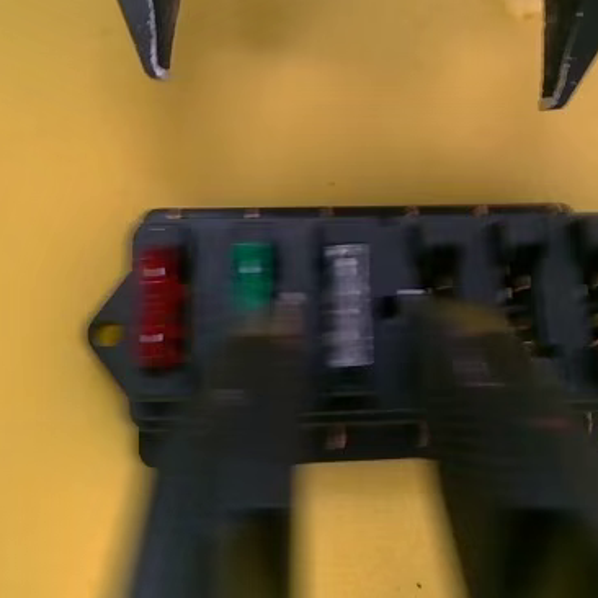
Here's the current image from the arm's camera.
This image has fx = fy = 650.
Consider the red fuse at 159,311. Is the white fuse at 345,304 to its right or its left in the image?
Right.
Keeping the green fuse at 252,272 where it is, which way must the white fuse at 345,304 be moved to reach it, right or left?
Left.
